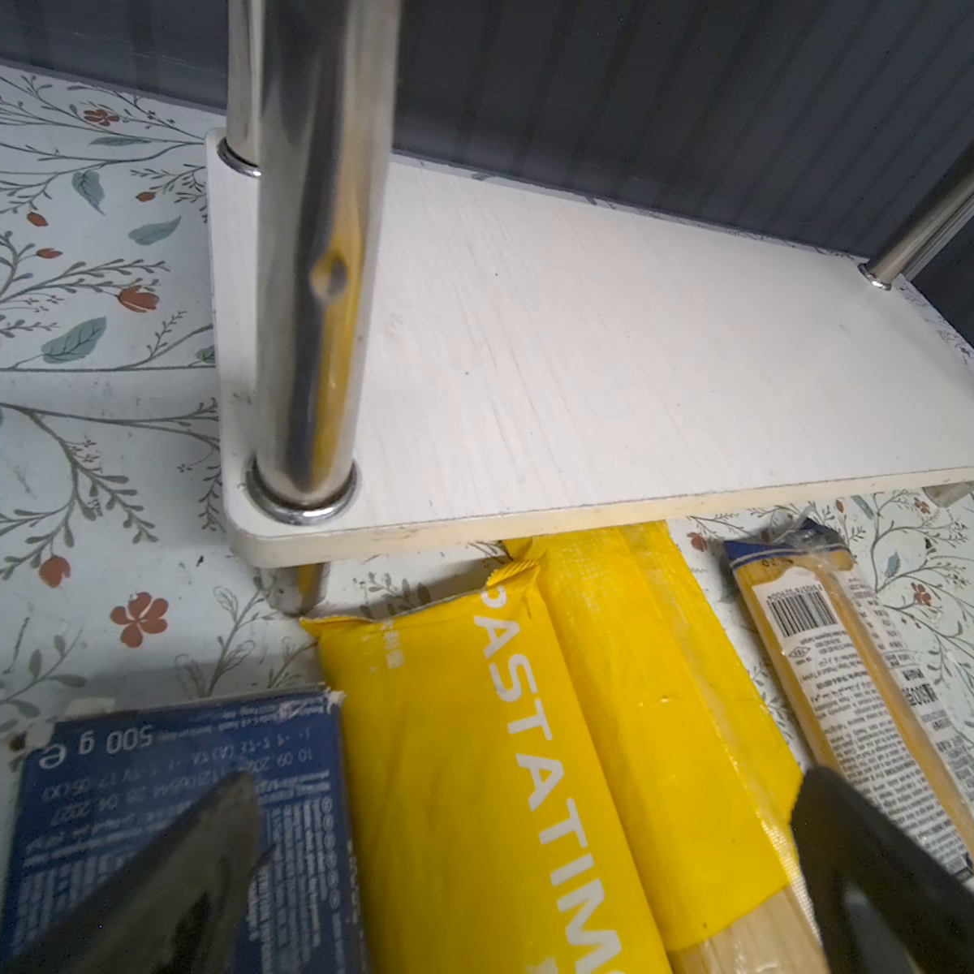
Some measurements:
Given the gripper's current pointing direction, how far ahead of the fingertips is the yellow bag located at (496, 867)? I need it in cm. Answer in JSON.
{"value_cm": 2.9}
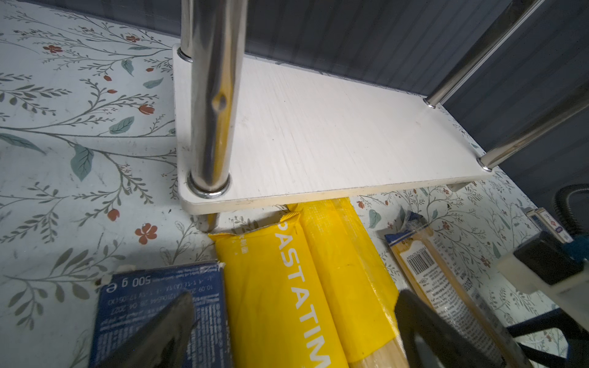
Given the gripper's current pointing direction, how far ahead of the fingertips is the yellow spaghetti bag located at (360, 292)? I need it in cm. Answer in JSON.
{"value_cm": 6.6}
